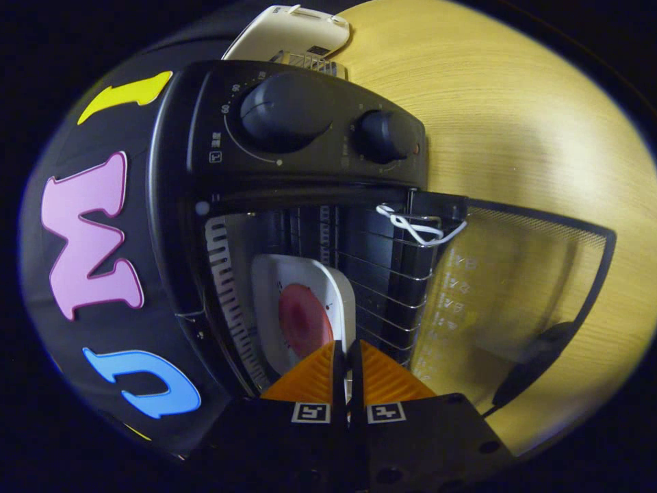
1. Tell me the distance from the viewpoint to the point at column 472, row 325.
Looks like 16.2 cm.
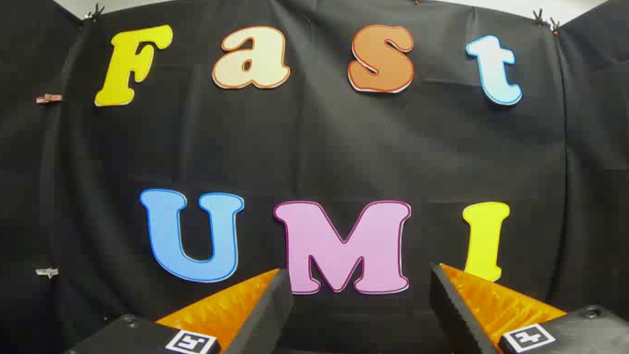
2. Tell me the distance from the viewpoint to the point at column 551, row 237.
Looks like 72.4 cm.
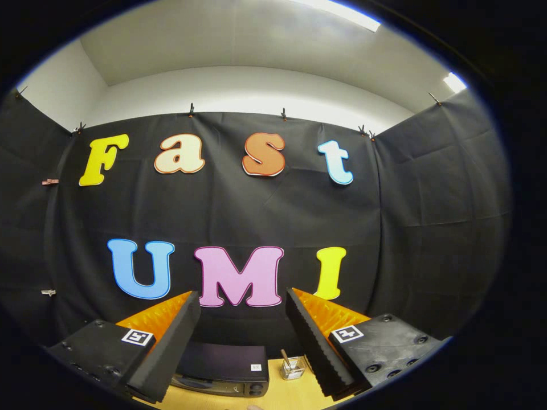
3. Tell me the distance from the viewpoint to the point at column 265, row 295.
Looks like 66.9 cm.
